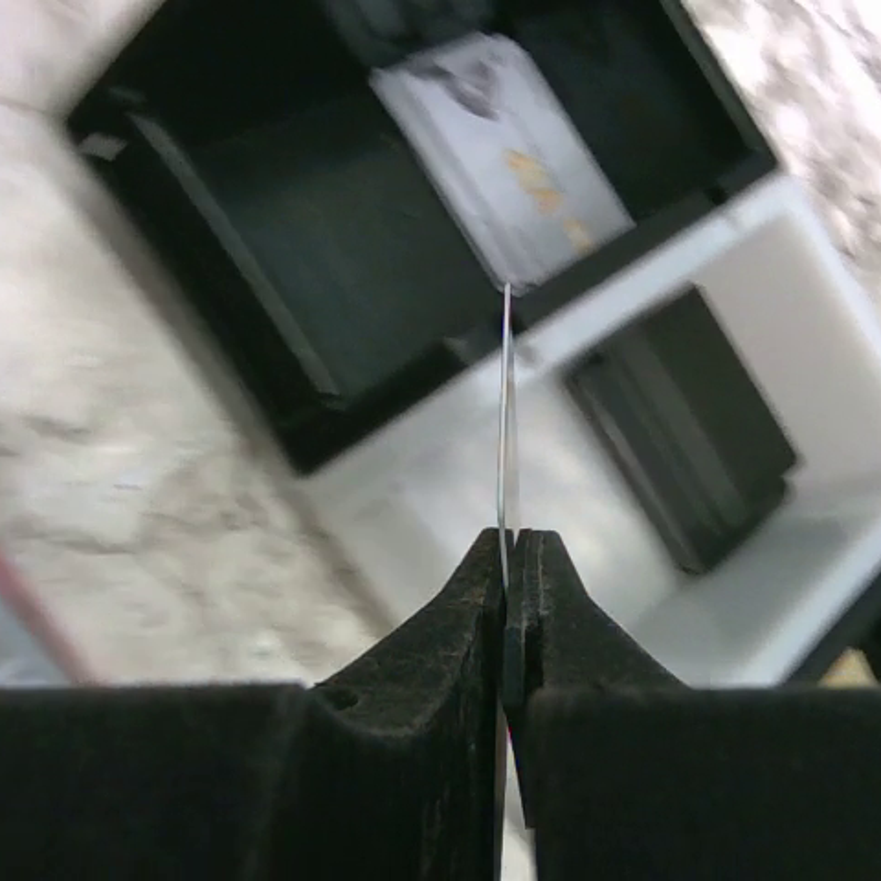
Input: If a scanner bar swept this photo starting at its right side, which would it pass over later, the silvery-white card at (505, 156) or the black card at (680, 423)?
Output: the silvery-white card
Input: After turning the picture upside down, would the black card at (680, 423) end up nearer the bottom edge than the silvery-white card at (505, 156)?
Output: no
Input: Laying a cloth over one half of the frame, right or left, which half leaves the black card at (680, 423) uncovered?
Output: left
